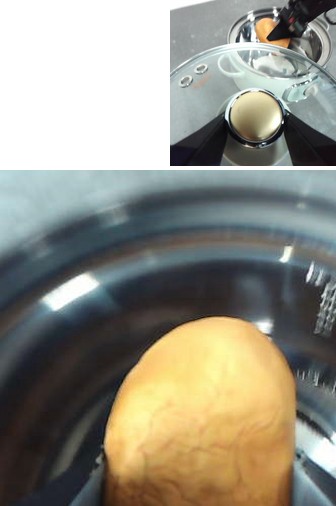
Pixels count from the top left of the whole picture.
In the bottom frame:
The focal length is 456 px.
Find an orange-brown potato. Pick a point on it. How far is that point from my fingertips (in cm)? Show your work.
Where the fingertips would meet: pixel (202, 457), depth: about 13.4 cm
Orange-brown potato: pixel (200, 467), depth: about 10.2 cm
Ahead = object depth - fingertip depth = 10.2 - 13.4 = -3.2 cm
Right of the fingertips: about 0.0 cm
Down from the fingertips: about -0.4 cm
Straight-line distance = sqrt(ahead^2 + right^2 + down^2) = sqrt((-3.2)^2 + 0.0^2 + (-0.4)^2) = 3.2 cm
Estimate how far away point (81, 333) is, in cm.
18.5
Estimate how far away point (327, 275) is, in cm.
15.9
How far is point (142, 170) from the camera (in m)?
0.326
